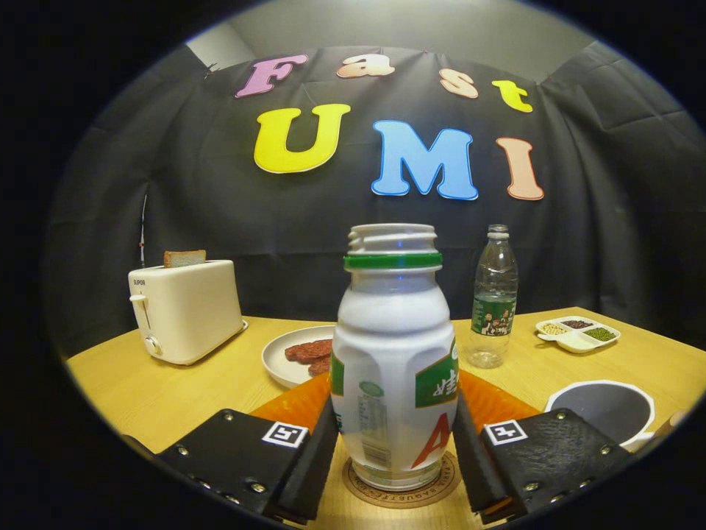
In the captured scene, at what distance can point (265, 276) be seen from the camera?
64.9 centimetres

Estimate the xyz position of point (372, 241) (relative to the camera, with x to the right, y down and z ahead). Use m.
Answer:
(0.007, -0.010, 0.088)

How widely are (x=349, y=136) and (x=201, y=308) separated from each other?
0.649m

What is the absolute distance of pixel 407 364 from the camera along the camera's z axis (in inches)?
2.99

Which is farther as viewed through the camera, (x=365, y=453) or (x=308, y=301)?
(x=308, y=301)

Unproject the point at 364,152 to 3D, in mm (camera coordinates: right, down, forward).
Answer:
(19, -378, 641)

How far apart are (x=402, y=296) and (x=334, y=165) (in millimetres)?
657

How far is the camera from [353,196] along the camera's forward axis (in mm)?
645

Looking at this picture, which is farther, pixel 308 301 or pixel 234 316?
pixel 308 301

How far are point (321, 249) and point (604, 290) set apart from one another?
3.171 ft

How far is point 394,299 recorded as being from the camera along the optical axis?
0.084 metres

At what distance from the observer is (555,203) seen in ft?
1.958

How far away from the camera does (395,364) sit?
0.076 meters

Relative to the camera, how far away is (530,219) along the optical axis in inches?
24.42

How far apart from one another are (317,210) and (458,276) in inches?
17.87

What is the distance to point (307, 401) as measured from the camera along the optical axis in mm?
96

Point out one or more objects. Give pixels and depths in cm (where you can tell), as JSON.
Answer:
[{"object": "round cork coaster", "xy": [402, 498]}, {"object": "orange mat", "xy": [501, 403], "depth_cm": 7.4}, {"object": "white cup", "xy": [608, 412]}, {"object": "white juice bottle", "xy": [391, 346], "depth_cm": 7.8}, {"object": "clear plastic water bottle", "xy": [494, 302]}, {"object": "white toaster", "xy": [185, 309]}]

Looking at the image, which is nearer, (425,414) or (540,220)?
(425,414)
